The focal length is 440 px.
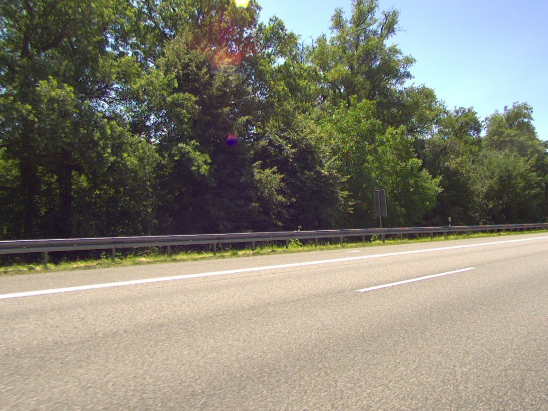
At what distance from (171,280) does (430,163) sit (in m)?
42.9

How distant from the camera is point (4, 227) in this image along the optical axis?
21.8 metres

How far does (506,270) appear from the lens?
11934mm

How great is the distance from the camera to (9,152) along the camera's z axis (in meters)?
21.2

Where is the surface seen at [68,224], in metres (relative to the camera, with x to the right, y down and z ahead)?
(-10.05, 0.91, 20.50)

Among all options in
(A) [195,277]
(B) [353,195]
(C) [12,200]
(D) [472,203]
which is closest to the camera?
(A) [195,277]

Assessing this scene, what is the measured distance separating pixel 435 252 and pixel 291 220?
14199mm

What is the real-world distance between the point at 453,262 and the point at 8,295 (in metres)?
12.1

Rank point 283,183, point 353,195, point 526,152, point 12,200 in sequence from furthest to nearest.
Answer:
point 526,152
point 353,195
point 283,183
point 12,200

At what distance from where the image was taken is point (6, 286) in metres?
8.34

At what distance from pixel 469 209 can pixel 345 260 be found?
124 feet

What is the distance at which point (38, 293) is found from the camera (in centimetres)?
806

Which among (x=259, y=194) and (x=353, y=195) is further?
(x=353, y=195)

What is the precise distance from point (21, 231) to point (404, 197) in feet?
95.5

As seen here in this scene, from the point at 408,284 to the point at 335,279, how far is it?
156 centimetres

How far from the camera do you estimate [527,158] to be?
58765mm

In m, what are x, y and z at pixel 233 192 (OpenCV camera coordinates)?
(-2.29, -0.67, 24.32)

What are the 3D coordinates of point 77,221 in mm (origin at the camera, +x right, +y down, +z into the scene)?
(-8770, 682, 18780)

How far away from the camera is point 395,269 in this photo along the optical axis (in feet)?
39.3

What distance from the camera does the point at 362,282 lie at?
31.5 feet

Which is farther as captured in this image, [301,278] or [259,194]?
[259,194]

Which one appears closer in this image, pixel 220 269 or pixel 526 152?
pixel 220 269

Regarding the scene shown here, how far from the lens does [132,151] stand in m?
19.6
